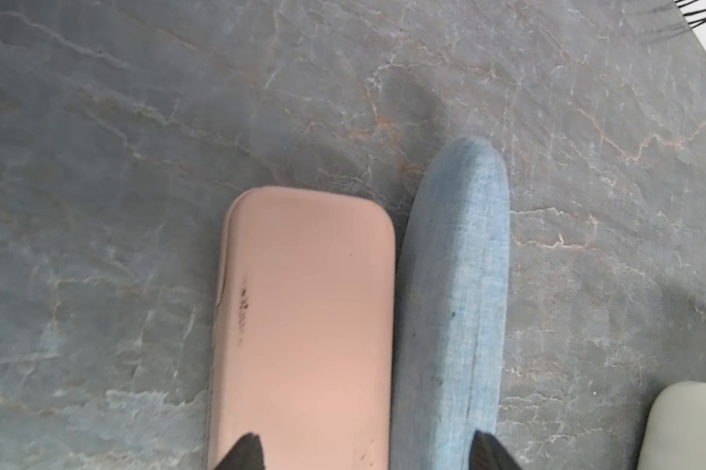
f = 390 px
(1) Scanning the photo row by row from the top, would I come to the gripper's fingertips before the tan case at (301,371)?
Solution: No.
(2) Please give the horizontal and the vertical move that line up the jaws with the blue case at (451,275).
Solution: That's 3.2 centimeters right and 0.4 centimeters up.
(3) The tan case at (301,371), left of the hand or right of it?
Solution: The answer is left.
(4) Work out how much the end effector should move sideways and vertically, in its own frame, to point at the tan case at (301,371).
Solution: To center the tan case at (301,371) on the tool axis, the gripper moves 2.5 centimeters left and 2.4 centimeters down.
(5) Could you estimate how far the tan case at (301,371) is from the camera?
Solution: The tan case at (301,371) sits about 14.7 centimeters away.
